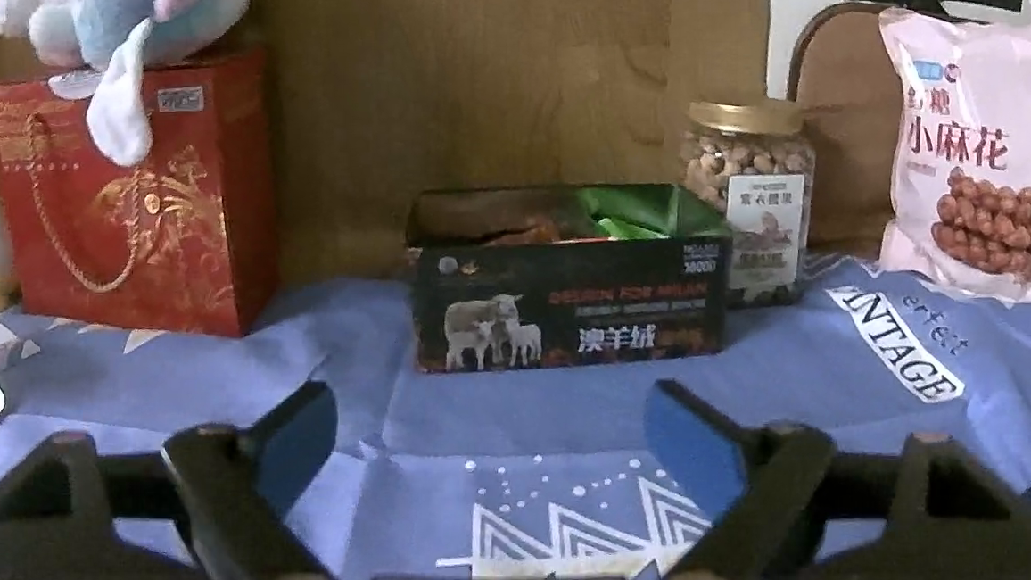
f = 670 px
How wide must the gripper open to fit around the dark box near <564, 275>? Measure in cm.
19.3 centimeters.
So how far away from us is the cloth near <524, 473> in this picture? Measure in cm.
31.3 centimeters.
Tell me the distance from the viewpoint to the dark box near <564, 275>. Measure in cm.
38.9 centimeters.
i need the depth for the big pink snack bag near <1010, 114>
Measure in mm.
394 millimeters.
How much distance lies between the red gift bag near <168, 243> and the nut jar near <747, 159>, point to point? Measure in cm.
41.4 centimeters.
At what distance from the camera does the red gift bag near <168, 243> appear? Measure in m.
0.420 meters.
